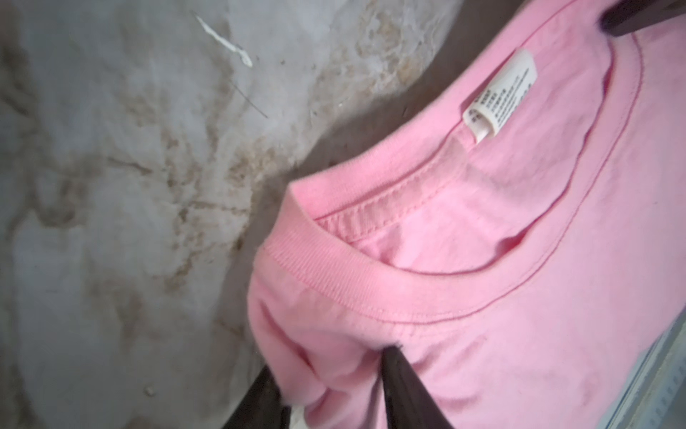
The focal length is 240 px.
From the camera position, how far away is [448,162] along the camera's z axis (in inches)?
3.67

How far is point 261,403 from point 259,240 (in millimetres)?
44

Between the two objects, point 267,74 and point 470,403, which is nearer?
point 267,74

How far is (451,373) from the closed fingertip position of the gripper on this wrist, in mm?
59

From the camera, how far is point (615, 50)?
0.392 feet

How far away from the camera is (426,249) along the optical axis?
0.320ft

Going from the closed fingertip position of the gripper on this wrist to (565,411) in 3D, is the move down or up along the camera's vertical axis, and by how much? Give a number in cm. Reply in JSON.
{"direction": "down", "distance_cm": 6.8}

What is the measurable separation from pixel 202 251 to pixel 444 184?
0.088 metres

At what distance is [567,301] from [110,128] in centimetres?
20.9

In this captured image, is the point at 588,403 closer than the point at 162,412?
No

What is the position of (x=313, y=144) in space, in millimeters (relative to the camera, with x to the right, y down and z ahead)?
(-9, -25, 84)

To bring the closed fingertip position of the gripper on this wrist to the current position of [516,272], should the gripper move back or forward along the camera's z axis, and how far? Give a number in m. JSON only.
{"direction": "forward", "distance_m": 0.020}

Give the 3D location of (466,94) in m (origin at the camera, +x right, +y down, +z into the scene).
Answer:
(0.051, -0.047, 0.095)

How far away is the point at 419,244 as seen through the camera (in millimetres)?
96

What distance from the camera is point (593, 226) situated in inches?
5.05

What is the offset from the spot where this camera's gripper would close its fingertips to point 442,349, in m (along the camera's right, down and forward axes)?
(0.046, 0.004, 0.013)

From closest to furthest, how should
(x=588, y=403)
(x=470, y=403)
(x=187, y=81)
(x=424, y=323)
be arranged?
1. (x=187, y=81)
2. (x=424, y=323)
3. (x=470, y=403)
4. (x=588, y=403)

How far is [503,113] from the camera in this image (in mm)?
97

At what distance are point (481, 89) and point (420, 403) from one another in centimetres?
10.7

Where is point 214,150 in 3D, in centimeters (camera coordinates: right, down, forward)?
(-3.9, -2.0, 7.4)

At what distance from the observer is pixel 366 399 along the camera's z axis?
0.281 feet

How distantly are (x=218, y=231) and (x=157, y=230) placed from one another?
0.017 m

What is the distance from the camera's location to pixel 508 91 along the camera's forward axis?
0.096 metres

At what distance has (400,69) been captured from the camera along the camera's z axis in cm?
9.0

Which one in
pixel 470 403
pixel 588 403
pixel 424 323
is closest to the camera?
pixel 424 323
